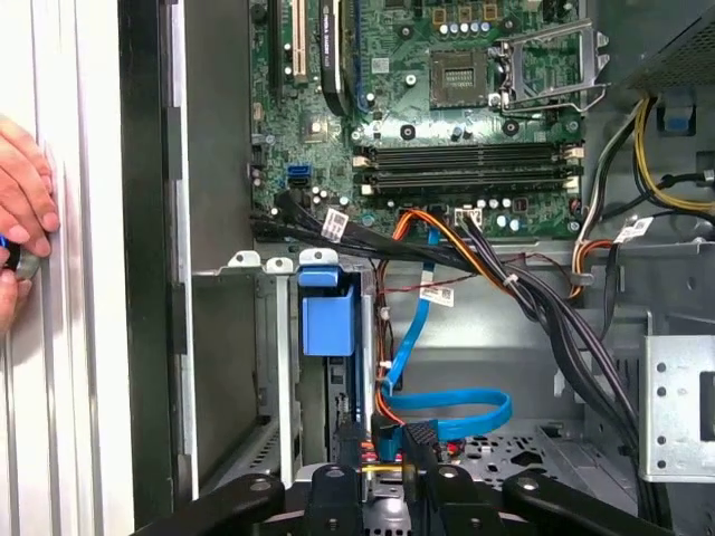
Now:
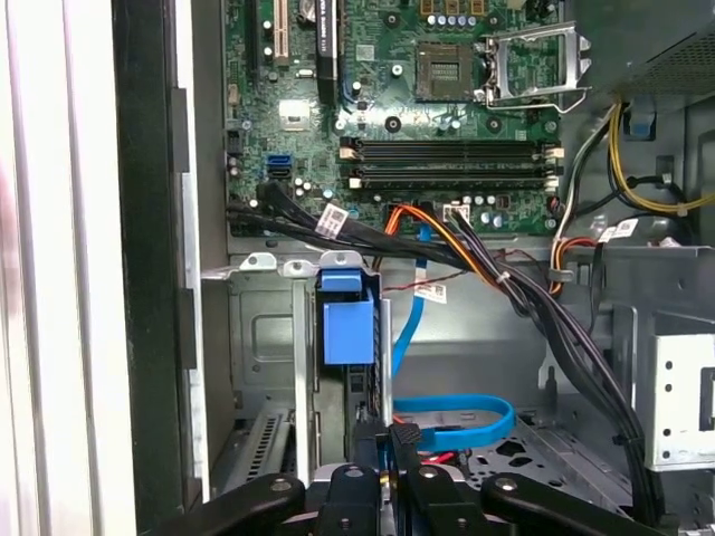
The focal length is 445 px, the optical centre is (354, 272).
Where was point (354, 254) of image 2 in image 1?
[332, 252]
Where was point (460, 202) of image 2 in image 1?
[473, 206]
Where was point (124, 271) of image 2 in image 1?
[126, 267]
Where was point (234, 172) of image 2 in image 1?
[257, 183]
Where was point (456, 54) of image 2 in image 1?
[470, 60]
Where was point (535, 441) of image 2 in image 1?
[554, 453]
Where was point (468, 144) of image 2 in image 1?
[483, 148]
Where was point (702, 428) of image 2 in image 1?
[703, 437]
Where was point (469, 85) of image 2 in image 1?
[484, 89]
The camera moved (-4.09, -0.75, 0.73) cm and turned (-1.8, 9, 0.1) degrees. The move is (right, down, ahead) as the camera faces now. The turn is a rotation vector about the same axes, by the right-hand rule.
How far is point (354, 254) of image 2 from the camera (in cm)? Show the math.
In image 1: (332, 252)
Lens distortion: small
With the camera's turn undone = (332, 252) rotated by (1.8, -9, -0.1) degrees = (261, 237)
Shift in x = 261 - 354 = -93 px
Pixels from centre = 261 - 354 = -93 px
Depth = (focal length · move right - pixels from centre · move ahead) / shift = (445 · (-4.09) - (-93) · 0.73) / (-93) = (-1820.05 - (-67.89)) / (-93) = -1752.16 / (-93) = 18.8 cm
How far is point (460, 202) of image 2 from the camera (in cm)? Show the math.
In image 1: (473, 206)
Lens distortion: small
With the camera's turn undone = (473, 206) rotated by (1.8, -9, -0.1) degrees = (401, 194)
Shift in x = 401 - 460 = -59 px
Pixels from centre = 401 - 354 = 47 px
Depth = (focal length · move right - pixels from centre · move ahead) / shift = (445 · (-4.09) - 47 · 0.73) / (-59) = (-1820.05 - 34.31) / (-59) = -1854.36 / (-59) = 31.4 cm
